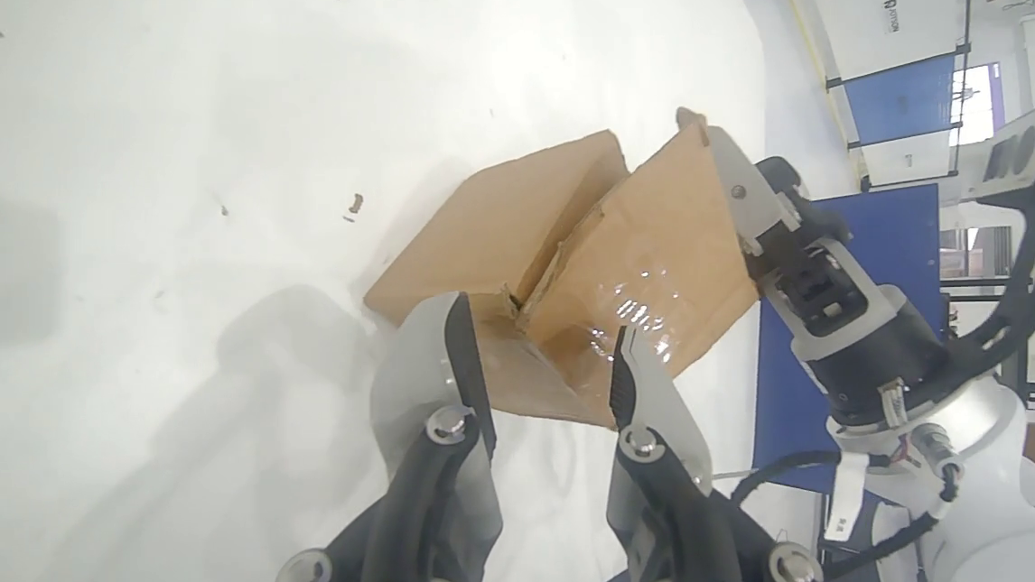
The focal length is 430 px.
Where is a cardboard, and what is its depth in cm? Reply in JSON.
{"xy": [560, 245], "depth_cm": 13.7}
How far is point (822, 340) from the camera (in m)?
0.192
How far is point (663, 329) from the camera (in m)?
0.151
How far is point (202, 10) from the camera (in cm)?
12.3
